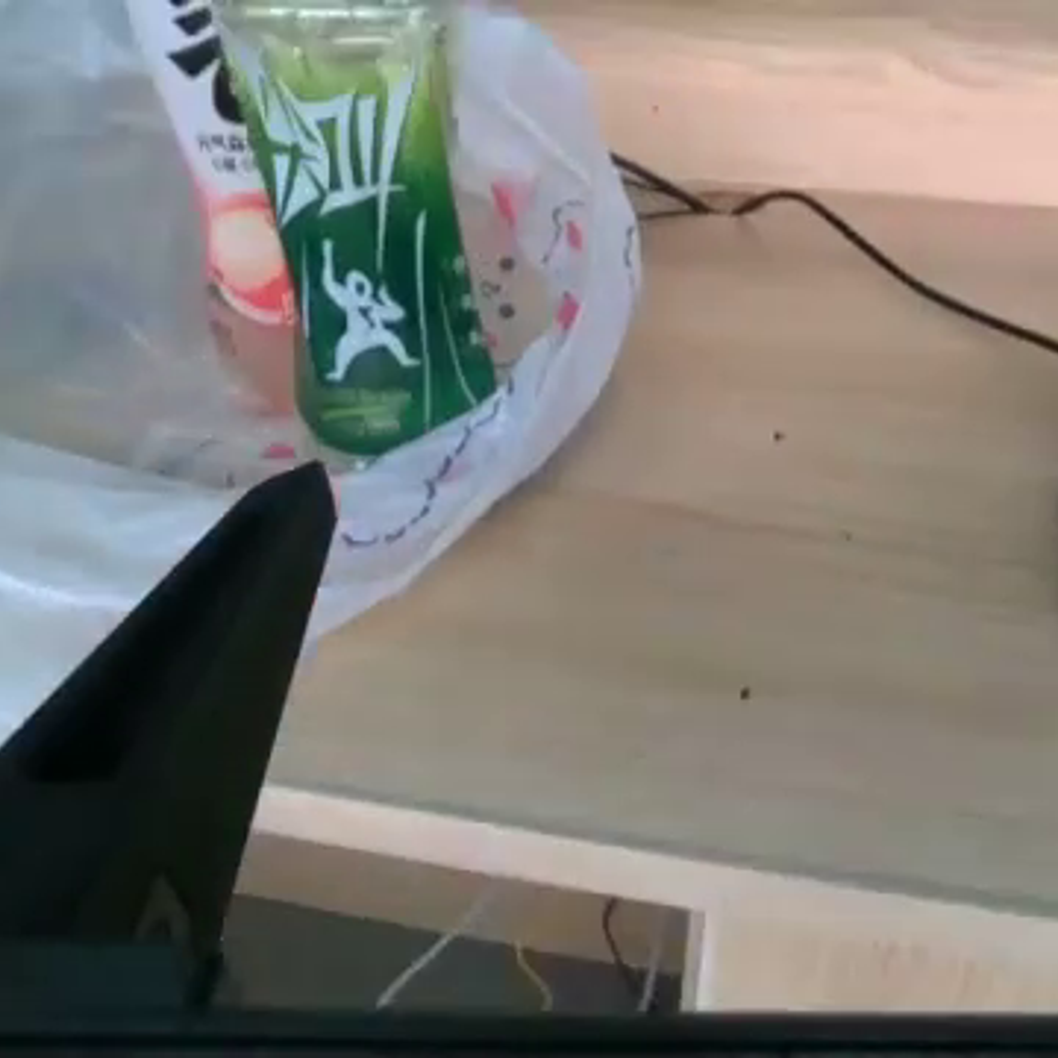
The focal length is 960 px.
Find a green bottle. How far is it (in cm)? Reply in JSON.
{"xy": [342, 86], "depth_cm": 25.1}
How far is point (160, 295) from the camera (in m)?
0.41
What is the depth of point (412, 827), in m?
0.24
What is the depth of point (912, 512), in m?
0.34
